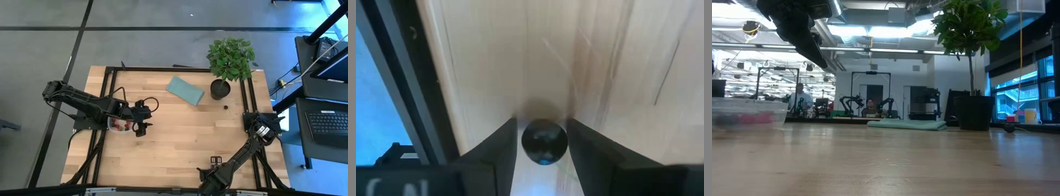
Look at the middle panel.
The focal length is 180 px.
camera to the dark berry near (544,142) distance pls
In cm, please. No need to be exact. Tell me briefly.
9cm, roughly.
